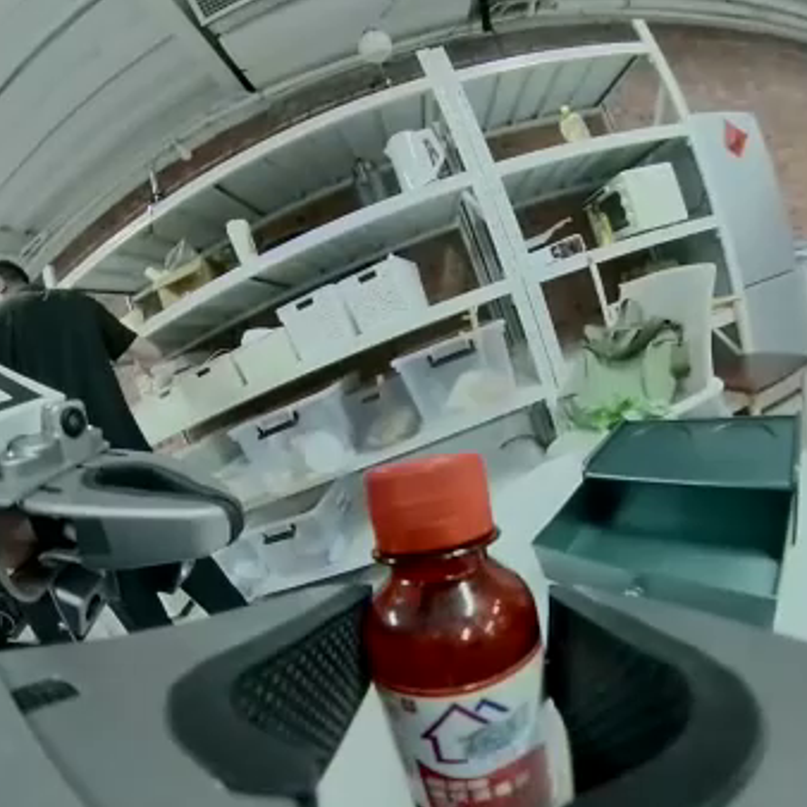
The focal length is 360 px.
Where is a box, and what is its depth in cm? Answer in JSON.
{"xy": [387, 294], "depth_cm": 127.7}
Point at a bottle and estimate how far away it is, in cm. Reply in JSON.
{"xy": [450, 629], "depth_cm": 8.4}
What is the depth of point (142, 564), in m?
0.127
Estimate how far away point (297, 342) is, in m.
1.316
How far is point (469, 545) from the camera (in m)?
0.093
